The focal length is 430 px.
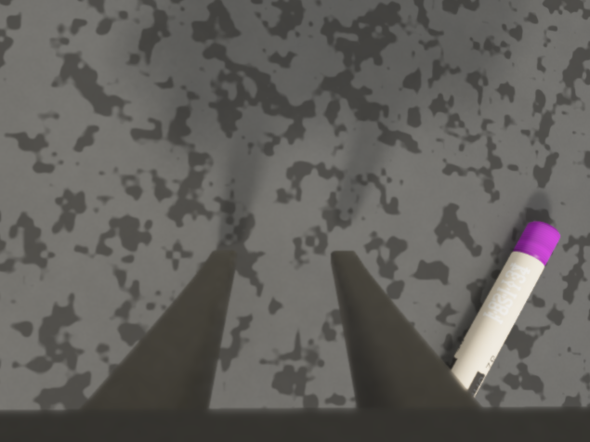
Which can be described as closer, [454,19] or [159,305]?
[159,305]

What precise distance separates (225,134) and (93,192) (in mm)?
39

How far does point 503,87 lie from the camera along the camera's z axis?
140 mm

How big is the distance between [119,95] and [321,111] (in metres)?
0.06

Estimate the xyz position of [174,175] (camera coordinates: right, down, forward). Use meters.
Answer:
(-0.033, -0.013, 0.118)

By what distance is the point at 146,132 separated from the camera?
0.386 feet

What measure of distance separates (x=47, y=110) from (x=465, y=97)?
0.400 ft

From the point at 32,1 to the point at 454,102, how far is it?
4.88 inches

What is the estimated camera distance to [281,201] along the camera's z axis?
0.406 feet

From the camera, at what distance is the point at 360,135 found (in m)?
0.13

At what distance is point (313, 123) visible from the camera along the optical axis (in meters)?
0.13

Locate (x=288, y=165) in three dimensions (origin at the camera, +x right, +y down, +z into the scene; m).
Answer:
(-0.002, -0.016, 0.125)

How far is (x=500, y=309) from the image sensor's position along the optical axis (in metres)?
0.12

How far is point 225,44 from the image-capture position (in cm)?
12.3

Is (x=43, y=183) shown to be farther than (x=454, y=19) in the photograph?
No

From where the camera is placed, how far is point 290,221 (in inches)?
4.88
